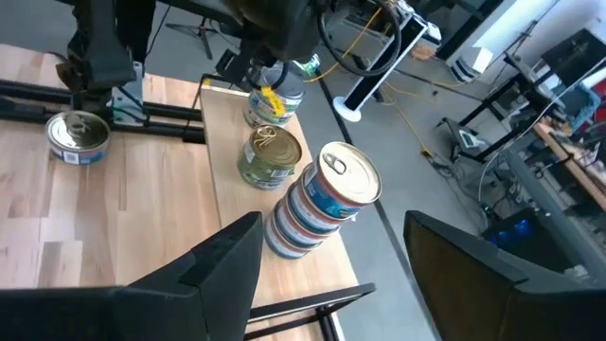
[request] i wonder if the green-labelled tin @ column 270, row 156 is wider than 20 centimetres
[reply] no
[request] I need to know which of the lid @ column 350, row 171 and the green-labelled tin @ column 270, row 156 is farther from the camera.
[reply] The green-labelled tin is more distant.
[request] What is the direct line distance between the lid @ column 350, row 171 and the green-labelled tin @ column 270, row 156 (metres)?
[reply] That's roughly 0.144 metres.
